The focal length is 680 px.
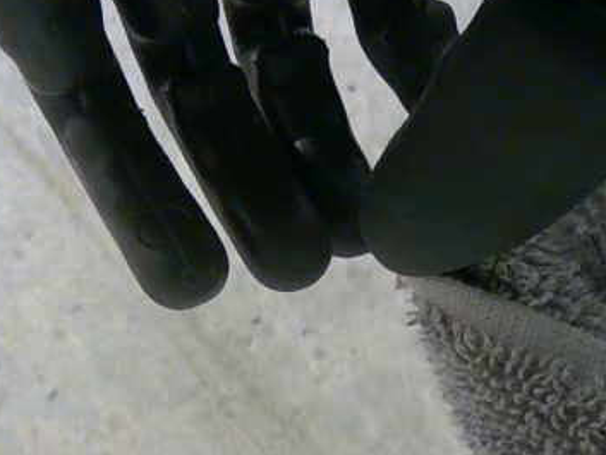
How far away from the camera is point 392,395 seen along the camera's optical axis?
0.749m

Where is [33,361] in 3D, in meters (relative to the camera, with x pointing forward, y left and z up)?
(0.692, 0.271, -0.136)

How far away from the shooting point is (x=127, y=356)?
2.334 feet

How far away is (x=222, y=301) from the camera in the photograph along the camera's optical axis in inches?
29.62

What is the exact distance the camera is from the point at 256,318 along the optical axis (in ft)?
2.471

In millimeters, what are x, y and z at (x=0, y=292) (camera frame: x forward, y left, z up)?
(712, 307, -68)

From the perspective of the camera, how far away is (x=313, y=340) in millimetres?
756

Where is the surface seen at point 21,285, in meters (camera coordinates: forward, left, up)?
(0.718, 0.289, -0.062)

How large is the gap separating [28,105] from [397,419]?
0.541m

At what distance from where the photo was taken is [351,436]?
72.2 centimetres

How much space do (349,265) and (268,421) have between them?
0.206 m

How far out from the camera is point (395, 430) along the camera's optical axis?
0.735 m

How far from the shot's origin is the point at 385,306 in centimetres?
78.9

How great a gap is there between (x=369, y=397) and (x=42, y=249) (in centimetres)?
38.7

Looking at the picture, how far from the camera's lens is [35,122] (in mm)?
786
